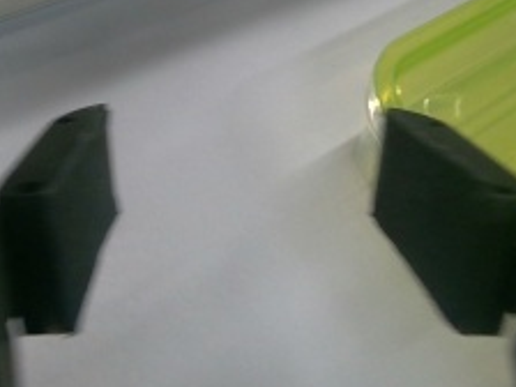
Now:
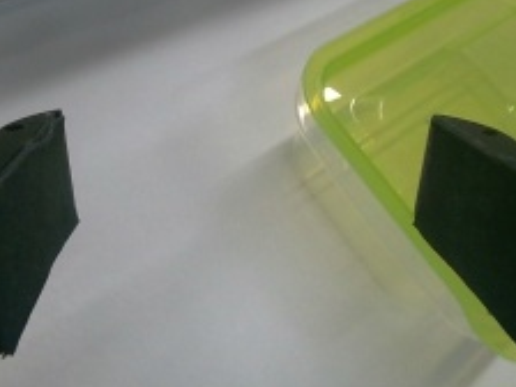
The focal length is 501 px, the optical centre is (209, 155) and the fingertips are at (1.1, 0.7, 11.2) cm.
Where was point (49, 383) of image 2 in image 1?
[114, 378]
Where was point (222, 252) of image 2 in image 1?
[283, 252]
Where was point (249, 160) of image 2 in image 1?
[313, 158]
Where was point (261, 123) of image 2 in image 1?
[326, 120]
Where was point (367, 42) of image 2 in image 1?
[445, 36]
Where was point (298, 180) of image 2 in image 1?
[364, 180]
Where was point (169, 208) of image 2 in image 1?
[230, 207]
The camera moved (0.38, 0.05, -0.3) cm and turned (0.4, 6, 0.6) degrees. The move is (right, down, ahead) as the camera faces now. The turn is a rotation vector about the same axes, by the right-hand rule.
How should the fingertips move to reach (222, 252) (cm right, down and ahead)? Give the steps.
In image 1: (283, 252)
Lens distortion: small
With the camera's turn undone = (283, 252) rotated by (-0.4, -6, -0.6) degrees = (231, 254)
Parallax in x = 231 − 222 = 9 px, too small to triangulate
Depth by eye ≈ 17.8 cm
Right of the camera = (x − centre x) × depth / focal length = (222 − 209) × 17.8 / 501 = 0.5 cm
Down from the camera = (y − centre y) × depth / focal length = (252 − 155) × 17.8 / 501 = 3.4 cm
From the fingertips = (right, down, depth) − fingertips = (0.5, 3.4, 17.8) − (1.1, 0.7, 11.2) = (-0.6, 2.7, 6.6) cm
Would the fingertips close on that exact spot? no
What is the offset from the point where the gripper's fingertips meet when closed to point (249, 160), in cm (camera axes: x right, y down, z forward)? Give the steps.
In image 1: (313, 158)
Lens distortion: small
With the camera's turn undone = (313, 158) rotated by (-0.4, -6, -0.6) degrees = (259, 161)
Parallax in x = 259 − 249 = 10 px
Pixels from centre = 259 − 209 = 50 px
Depth = (focal length × move right − pixels from centre × move ahead) / parallax = (501 × 0.38 − 50 × (-0.3)) / 10 = (190.38 − (-15)) / 10 = 205.38 / 10 = 20.5 cm
Right of the camera = (x − centre x) × depth / focal length = (249 − 209) × 20.5 / 501 = 1.6 cm
Down from the camera = (y − centre y) × depth / focal length = (160 − 155) × 20.5 / 501 = 0.2 cm
From the fingertips = (right, down, depth) − fingertips = (1.6, 0.2, 20.5) − (1.1, 0.7, 11.2) = (0.5, -0.5, 9.3) cm
Would the fingertips close on that exact spot? no
